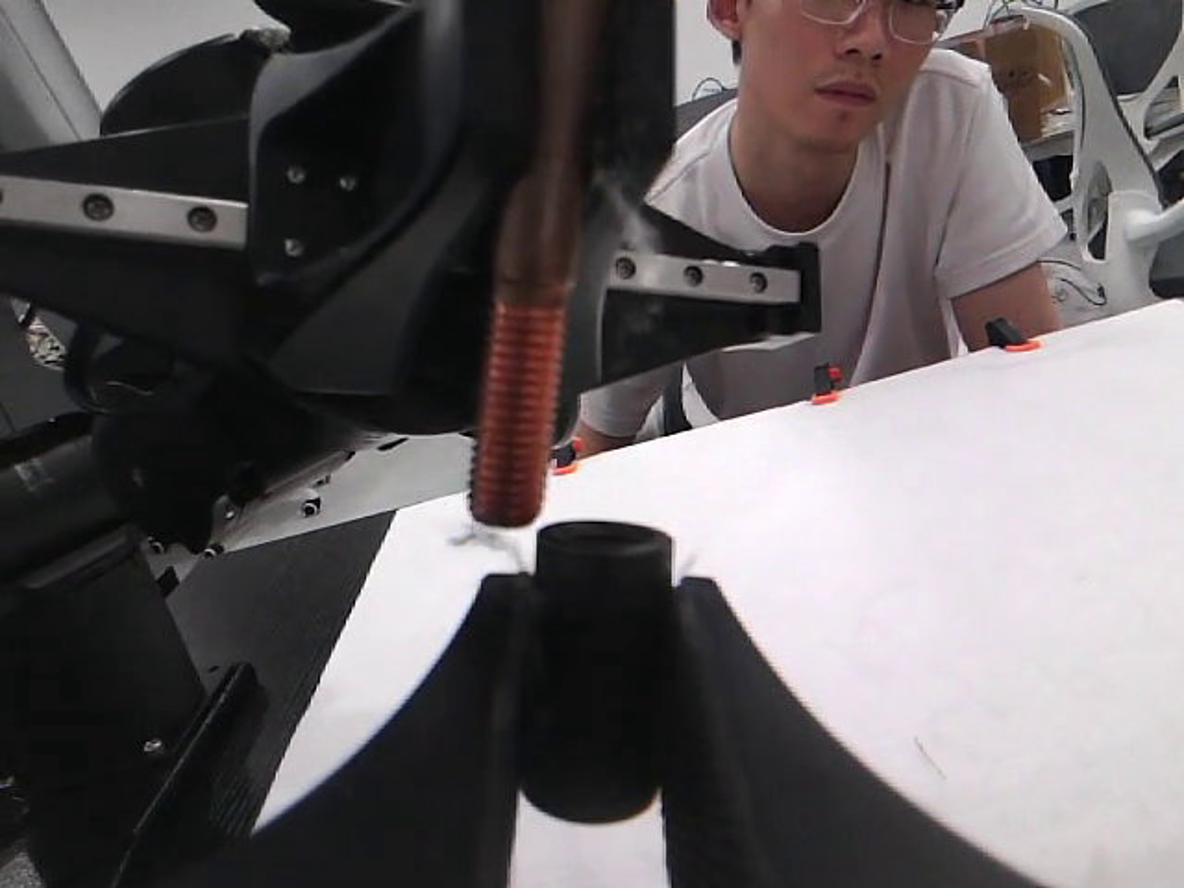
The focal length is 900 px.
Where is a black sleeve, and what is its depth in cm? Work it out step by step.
Pixel: (592, 676)
Opposite edges: (596, 824), (609, 523)
Apparent span = √((609 - 596)² + (824 - 523)²) = 301 px
Real span ≈ 3.4 cm
Depth = focal length · real span / apparent span = 900 · 3.4 / 301 = 10.2 cm
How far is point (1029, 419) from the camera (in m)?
0.54
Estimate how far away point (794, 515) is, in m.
0.49
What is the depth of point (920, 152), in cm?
67.4
